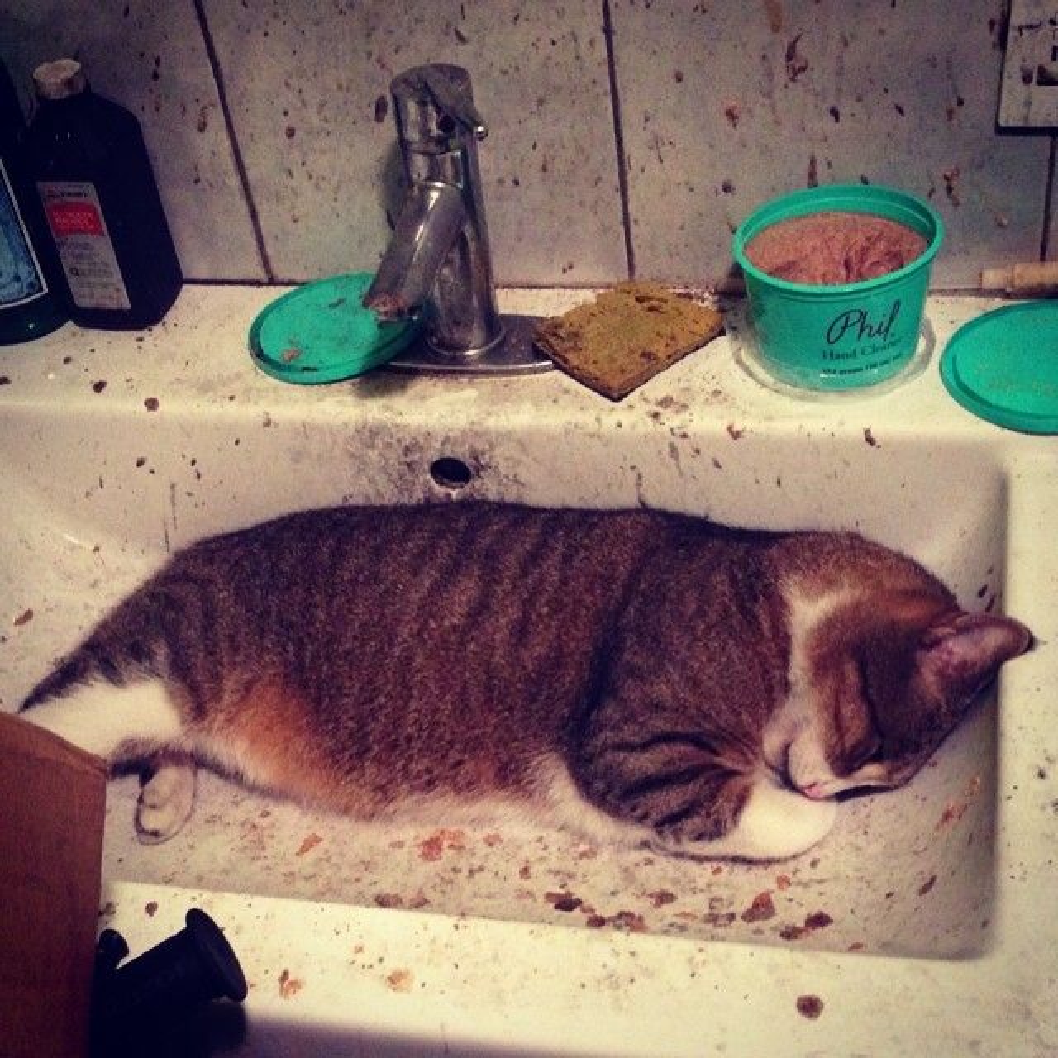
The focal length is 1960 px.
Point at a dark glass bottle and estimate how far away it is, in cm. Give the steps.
Location: (100, 202)
Endpoints: (57, 63), (136, 328)
Size in pixels = √((136 - 57)² + (328 - 63)²) = 277 px
Physical size ≈ 16.3 cm
Distance = focal length · physical size / size in pixels = 1960 · 16.3 / 277 = 115.3 cm
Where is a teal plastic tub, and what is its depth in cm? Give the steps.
Location: (843, 309)
Endpoints: (795, 386), (893, 189)
Size in pixels = √((893 - 795)² + (386 - 189)²) = 220 px
Physical size ≈ 12.0 cm
Distance = focal length · physical size / size in pixels = 1960 · 12.0 / 220 = 106.9 cm
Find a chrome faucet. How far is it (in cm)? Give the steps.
Location: (447, 235)
Endpoints: (424, 66), (463, 367)
Size in pixels = √((463 - 424)² + (367 - 66)²) = 304 px
Physical size ≈ 16.3 cm
Distance = focal length · physical size / size in pixels = 1960 · 16.3 / 304 = 105.1 cm
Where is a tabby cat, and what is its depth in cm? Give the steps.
Location: (536, 668)
Endpoints: (57, 668), (1015, 652)
Size in pixels = √((1015 - 57)² + (668 - 652)²) = 958 px
Physical size ≈ 55.2 cm
Distance = focal length · physical size / size in pixels = 1960 · 55.2 / 958 = 112.9 cm
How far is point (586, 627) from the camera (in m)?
1.131
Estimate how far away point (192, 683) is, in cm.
116.0
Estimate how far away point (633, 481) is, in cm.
114.3
